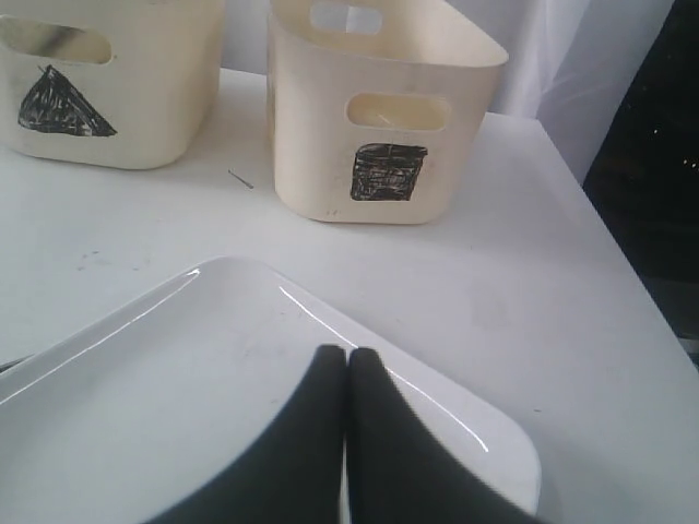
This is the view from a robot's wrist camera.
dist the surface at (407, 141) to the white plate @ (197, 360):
20.0 cm
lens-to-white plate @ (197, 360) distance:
30.0 cm
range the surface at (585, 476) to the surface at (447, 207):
25.4 cm
